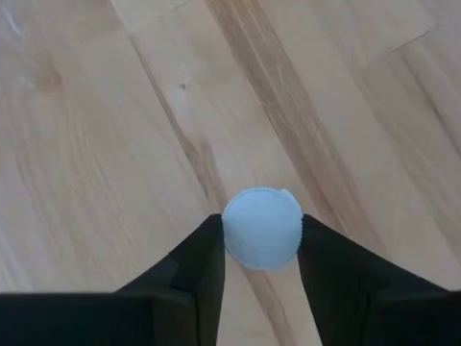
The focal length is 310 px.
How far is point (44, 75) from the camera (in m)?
0.180
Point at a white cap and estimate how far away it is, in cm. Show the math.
Position in the image: (262, 214)
Opposite edges: (262, 186), (262, 269)
Span in pixels = 269 - 186 = 83 px
Real span ~ 2.7 cm
Distance from the camera = focal length * real span / span in pixels = 310 * 2.7 / 83 = 10.1 cm
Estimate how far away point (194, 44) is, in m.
0.168
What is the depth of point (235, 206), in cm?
10.3
